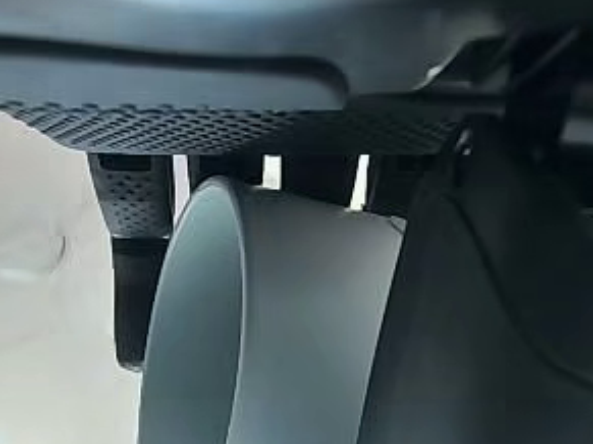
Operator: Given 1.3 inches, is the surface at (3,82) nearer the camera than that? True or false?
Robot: false
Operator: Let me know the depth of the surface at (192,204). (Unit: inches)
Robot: about 5.1 inches
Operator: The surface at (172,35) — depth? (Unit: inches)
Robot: about 2.3 inches
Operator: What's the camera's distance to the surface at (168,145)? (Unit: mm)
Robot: about 111 millimetres
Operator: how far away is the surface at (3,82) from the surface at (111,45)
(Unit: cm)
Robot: about 1.7 centimetres
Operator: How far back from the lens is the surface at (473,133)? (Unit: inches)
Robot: about 2.6 inches
